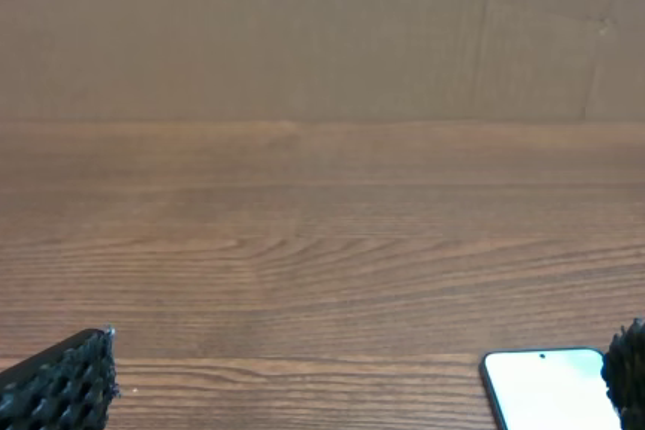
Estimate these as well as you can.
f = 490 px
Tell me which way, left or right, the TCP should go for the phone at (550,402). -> right
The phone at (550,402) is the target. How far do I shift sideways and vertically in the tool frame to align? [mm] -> right: 115mm / down: 158mm
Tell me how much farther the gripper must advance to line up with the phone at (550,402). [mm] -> 120mm
